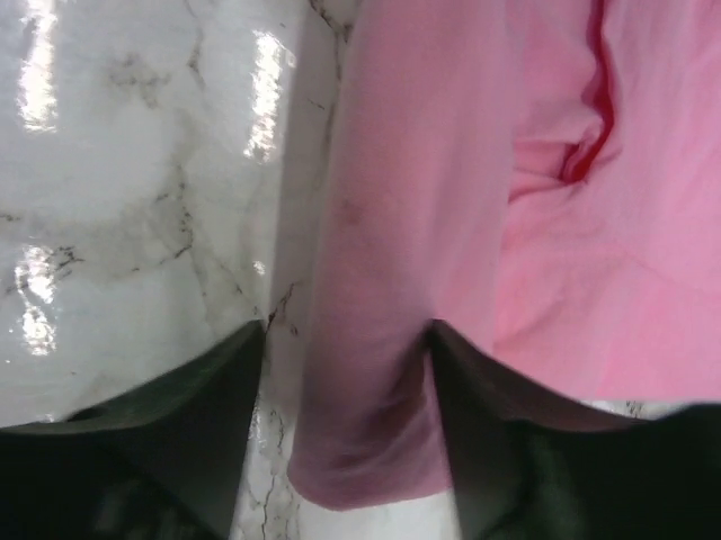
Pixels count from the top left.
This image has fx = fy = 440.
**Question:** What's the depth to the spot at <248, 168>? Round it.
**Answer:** 15 cm

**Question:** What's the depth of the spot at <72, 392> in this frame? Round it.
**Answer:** 14 cm

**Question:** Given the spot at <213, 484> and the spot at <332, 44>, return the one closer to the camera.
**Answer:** the spot at <213, 484>

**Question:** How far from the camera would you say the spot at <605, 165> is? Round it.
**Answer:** 18 cm

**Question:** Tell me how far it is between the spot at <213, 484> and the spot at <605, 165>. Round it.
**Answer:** 19 cm

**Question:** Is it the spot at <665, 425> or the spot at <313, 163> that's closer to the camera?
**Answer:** the spot at <665, 425>

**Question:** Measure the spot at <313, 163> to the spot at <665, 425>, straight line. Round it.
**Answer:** 14 cm

